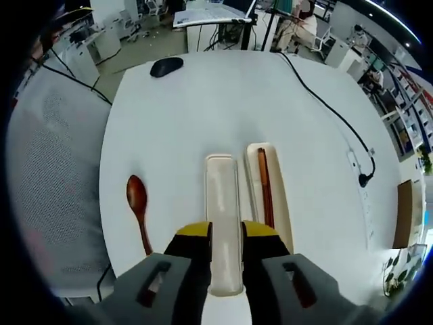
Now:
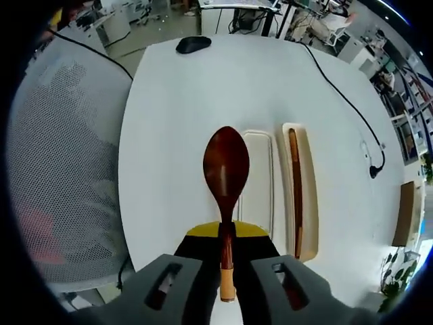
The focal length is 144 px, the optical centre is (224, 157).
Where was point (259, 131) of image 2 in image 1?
[223, 155]
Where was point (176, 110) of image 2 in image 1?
[145, 136]
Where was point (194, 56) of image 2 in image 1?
[166, 79]
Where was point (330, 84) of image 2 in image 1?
[310, 93]
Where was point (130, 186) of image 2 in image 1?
[108, 209]
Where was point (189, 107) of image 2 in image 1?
[157, 134]
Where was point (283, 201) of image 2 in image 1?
hidden
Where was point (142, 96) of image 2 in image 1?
[118, 123]
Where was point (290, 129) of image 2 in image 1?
[259, 149]
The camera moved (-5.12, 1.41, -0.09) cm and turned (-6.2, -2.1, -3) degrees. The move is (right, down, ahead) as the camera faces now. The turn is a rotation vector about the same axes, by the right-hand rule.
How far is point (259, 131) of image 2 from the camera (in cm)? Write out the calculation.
Match in image 1: (223, 155)
Lens distortion: small
Without the rotation = (223, 155) rotated by (6.2, 2.1, 3) degrees = (229, 139)
Disparity in x = 229 - 259 = -30 px
Pixels from centre = 229 - 224 = 5 px
Depth = (focal length · move right - pixels from centre · move ahead) / disparity = (144 · (-5.12) - 5 · (-0.09)) / (-30) = (-737.28 - (-0.45)) / (-30) = -736.83 / (-30) = 24.6 cm
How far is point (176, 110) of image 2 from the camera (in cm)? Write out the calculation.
Match in image 1: (145, 136)
Lens distortion: too large to triangulate
Depth ≈ 24.6 cm
